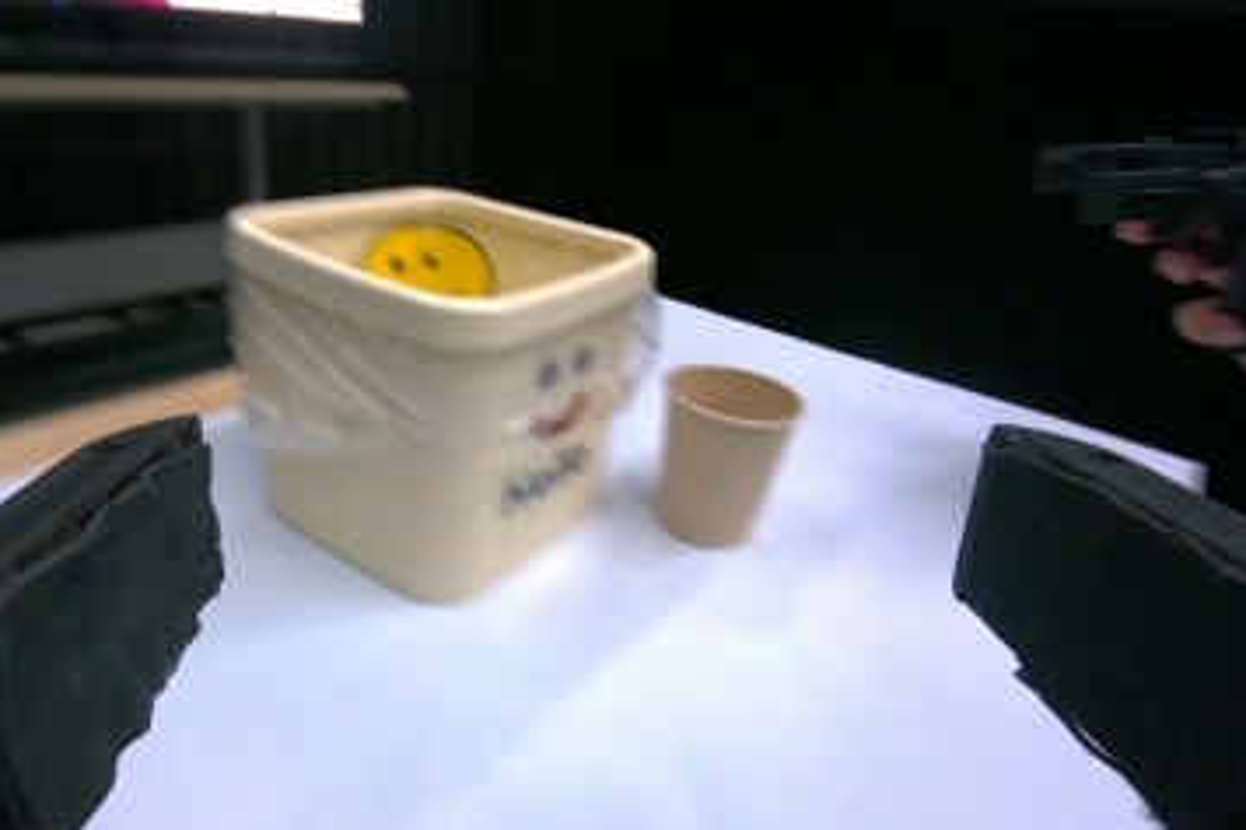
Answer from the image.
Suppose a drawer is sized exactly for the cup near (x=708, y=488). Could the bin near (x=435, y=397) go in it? no
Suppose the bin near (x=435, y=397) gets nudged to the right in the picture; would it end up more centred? yes
